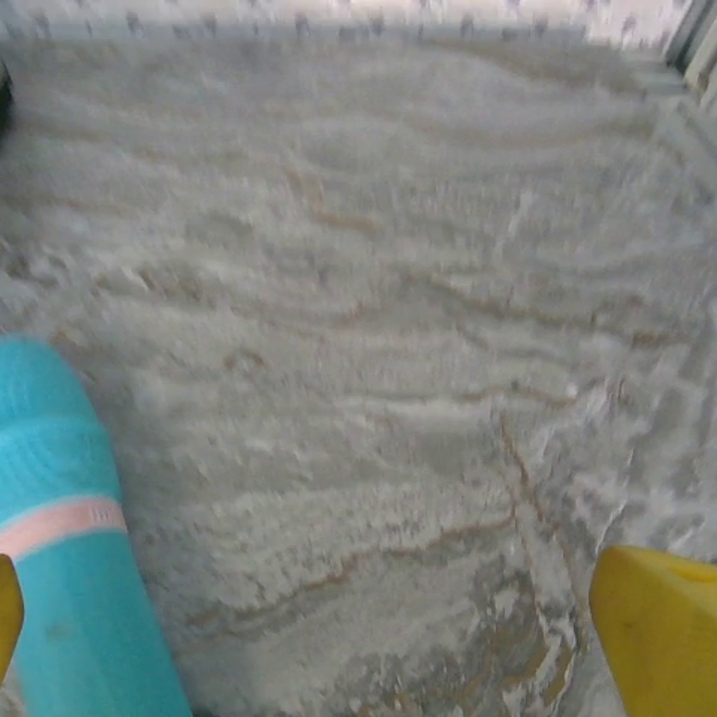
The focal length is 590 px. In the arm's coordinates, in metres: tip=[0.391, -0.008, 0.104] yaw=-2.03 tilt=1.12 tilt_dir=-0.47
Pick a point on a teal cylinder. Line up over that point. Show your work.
Teal cylinder: pixel (45, 508)
Where the gripper would land: (303, 683)
Gap right in the picture ≈ -0.067 m
Gap up in the picture ≈ 0.036 m
Picture right, in the arm's axes = (cos(yaw), sin(yaw)) = (cos(-2.03), sin(-2.03)) = (-0.443, -0.896)
Picture up, in the arm's axes = (-sin(yaw), cos(yaw)) = (0.896, -0.443)
Move = gap right · picture right + gap up · picture up = -0.067 · (-0.443, -0.896) + 0.036 · (0.896, -0.443) = (0.062, 0.044) m
New position = tip + move = (0.391, -0.008) + (0.062, 0.044) = (0.453, 0.036) m
Length of the move = √(0.062² + 0.044²) = 0.076 m
Lined up before the move (within 0.02 m)? 0.076 ≥ 0.02, so no
